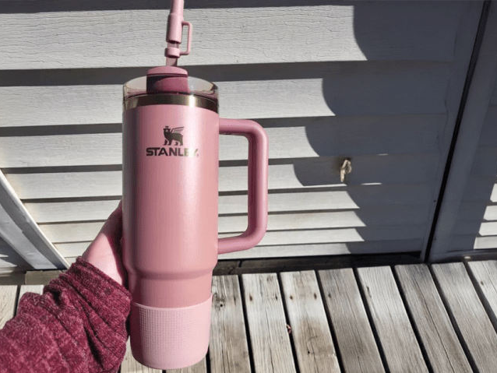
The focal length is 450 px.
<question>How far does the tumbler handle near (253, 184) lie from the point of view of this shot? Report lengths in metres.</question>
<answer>0.461 m.</answer>
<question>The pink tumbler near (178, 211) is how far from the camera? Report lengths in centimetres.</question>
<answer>41.0 cm.</answer>
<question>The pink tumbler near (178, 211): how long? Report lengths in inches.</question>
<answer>10.8 in.</answer>
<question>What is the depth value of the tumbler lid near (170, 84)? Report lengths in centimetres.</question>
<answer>40.1 cm.</answer>
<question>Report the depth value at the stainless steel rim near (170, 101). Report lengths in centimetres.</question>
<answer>39.9 cm.</answer>
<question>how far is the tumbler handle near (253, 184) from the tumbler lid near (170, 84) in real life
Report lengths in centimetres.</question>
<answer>13.4 cm.</answer>
